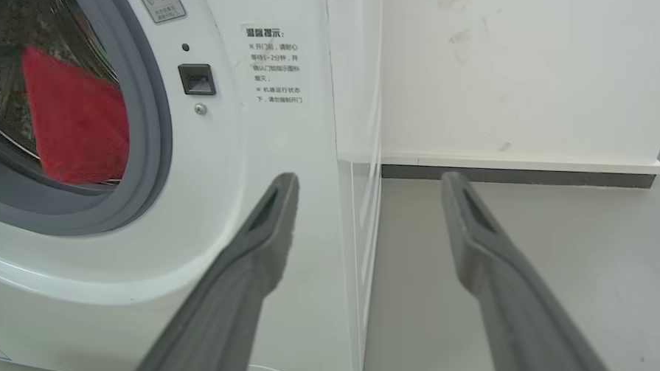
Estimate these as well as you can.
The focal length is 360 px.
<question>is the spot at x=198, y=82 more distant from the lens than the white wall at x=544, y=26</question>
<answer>no</answer>
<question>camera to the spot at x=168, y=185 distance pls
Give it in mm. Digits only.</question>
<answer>331</answer>
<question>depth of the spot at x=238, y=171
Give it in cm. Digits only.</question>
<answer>29</answer>
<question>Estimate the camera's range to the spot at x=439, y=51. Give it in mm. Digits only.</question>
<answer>749</answer>
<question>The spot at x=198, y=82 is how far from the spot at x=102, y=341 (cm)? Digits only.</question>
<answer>40</answer>
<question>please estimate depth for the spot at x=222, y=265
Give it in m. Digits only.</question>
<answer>0.08</answer>
